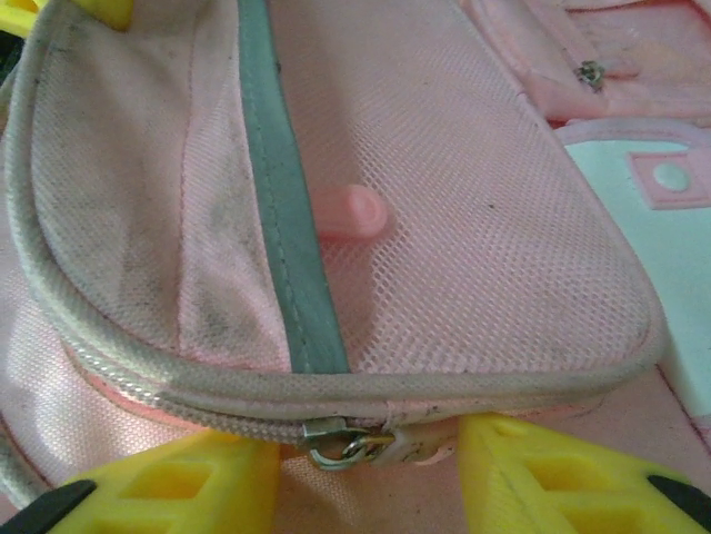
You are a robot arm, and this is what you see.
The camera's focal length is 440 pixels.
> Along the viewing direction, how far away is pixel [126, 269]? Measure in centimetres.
Around 8.0 centimetres.
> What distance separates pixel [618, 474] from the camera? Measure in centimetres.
It's 6.3 centimetres away.
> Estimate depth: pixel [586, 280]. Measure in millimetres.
Around 103 millimetres.
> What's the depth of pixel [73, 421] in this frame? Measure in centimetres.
Looks like 9.4 centimetres.
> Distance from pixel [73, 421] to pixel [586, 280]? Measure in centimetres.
It's about 12.0 centimetres.
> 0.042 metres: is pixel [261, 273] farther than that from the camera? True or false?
True.
